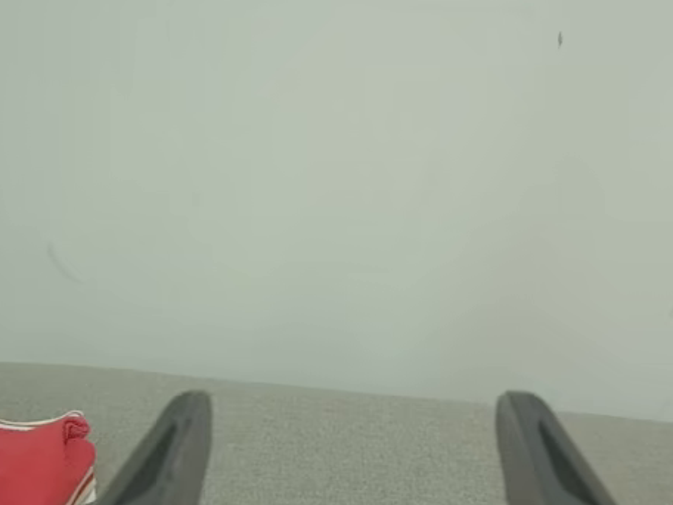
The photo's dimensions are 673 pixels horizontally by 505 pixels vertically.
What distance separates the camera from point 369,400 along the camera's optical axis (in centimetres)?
43.8

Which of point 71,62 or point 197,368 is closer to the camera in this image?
point 71,62

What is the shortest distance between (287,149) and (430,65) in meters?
0.123

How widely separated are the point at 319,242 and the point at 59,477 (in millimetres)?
332

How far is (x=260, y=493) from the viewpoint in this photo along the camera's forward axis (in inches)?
12.80

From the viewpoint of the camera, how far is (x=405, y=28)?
21.41 inches

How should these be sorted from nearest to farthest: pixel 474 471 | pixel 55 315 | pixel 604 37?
1. pixel 474 471
2. pixel 604 37
3. pixel 55 315

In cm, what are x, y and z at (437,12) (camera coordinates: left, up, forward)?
(-7.2, 17.2, 54.1)

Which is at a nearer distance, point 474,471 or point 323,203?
point 474,471

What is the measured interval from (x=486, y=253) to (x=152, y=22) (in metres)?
0.306

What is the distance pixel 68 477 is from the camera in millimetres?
287

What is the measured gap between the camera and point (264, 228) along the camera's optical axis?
581 mm

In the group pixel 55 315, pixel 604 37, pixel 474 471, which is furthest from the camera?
pixel 55 315

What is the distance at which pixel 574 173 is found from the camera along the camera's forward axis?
56.5 centimetres

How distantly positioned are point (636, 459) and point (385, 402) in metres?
0.149

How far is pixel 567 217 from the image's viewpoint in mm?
574

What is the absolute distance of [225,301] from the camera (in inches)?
23.56

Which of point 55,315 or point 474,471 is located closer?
point 474,471

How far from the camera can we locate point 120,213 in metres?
0.582

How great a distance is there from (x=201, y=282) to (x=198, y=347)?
0.191 feet

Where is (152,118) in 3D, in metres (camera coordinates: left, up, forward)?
(0.140, 0.100, 0.563)

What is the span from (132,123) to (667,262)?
0.437 metres

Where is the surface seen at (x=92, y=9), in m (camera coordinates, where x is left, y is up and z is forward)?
(0.178, 0.175, 0.545)
